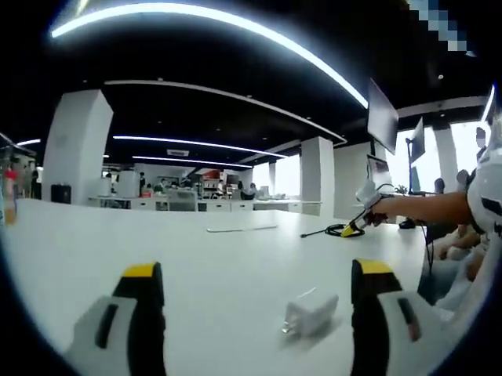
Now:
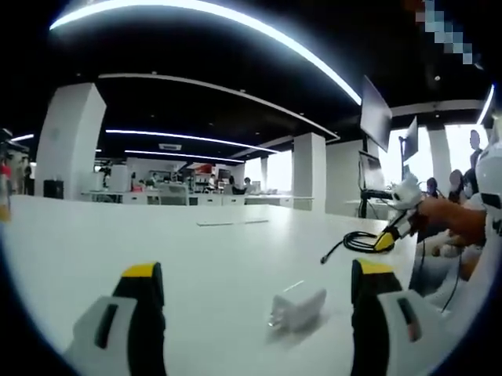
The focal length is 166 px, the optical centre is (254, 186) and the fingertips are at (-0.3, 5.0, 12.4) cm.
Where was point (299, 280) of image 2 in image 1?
[312, 286]
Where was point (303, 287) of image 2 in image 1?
[316, 294]
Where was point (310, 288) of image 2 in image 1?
[322, 295]
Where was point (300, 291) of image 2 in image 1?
[313, 297]
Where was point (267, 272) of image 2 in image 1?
[279, 279]
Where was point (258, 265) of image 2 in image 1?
[269, 272]
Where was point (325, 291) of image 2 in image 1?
[337, 297]
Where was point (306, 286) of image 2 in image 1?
[319, 292]
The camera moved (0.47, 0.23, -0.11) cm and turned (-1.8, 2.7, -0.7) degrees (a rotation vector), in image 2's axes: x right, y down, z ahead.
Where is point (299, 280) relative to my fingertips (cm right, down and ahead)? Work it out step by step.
In image 1: (312, 286)
Lens distortion: too large to triangulate
Estimated depth: about 21.7 cm
Right of the camera: about 6.8 cm
Down from the camera: about 14.2 cm
From the fingertips = (right, down, depth) - fingertips = (6.8, 14.2, 21.7) - (-0.3, 5.0, 12.4) = (7.1, 9.2, 9.3) cm
Between the fingers? no
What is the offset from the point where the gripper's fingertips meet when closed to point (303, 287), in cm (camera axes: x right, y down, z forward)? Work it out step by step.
In image 1: (316, 294)
Lens distortion: too large to triangulate
Estimated depth: about 13.7 cm
Right of the camera: about 4.8 cm
Down from the camera: about 10.0 cm
From the fingertips = (right, down, depth) - fingertips = (4.8, 10.0, 13.7) - (-0.3, 5.0, 12.4) = (5.1, 5.0, 1.3) cm
Between the fingers? no
